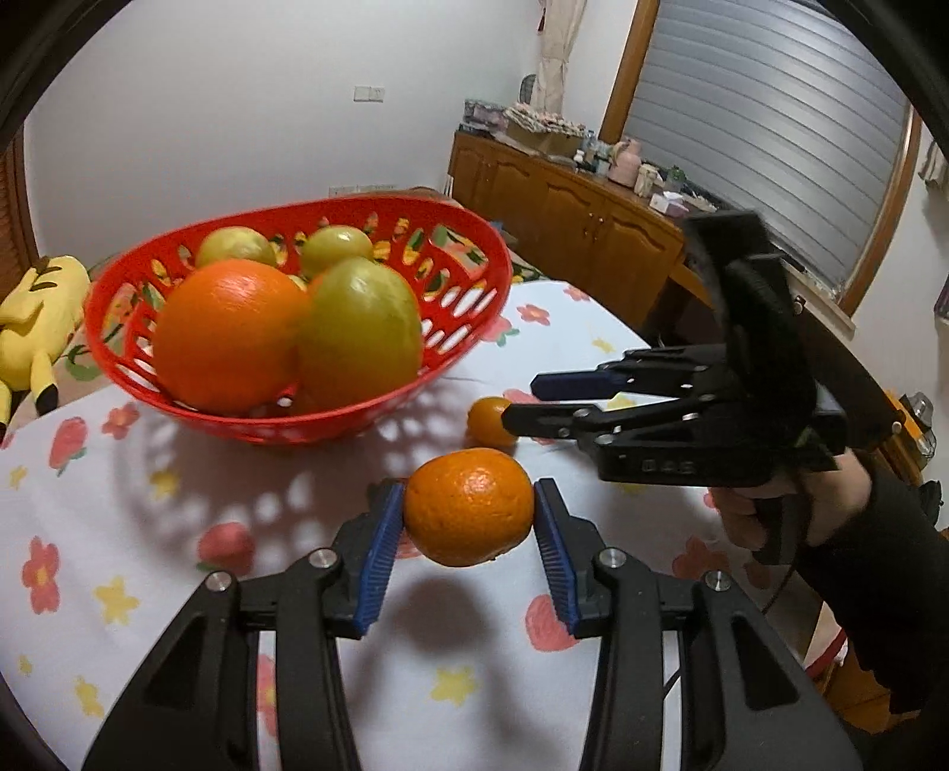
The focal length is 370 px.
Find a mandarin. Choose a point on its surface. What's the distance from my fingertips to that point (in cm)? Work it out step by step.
Where the fingertips would meet: at (470, 489), depth ≈ 13.1 cm
Mandarin: at (468, 515), depth ≈ 9.9 cm
Ahead = object depth - fingertip depth = 9.9 - 13.1 = -3.2 cm
Right of the fingertips ≈ 0.0 cm
Down from the fingertips ≈ 0.0 cm
Straight-line distance = √(ahead² + right² + down²) = √((-3.2)² + 0.0² + 0.0²) = 3.2 cm
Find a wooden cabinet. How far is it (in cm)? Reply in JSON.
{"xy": [562, 207], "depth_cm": 144.4}
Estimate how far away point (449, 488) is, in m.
0.103
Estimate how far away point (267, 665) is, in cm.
11.2
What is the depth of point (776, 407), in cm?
10.8
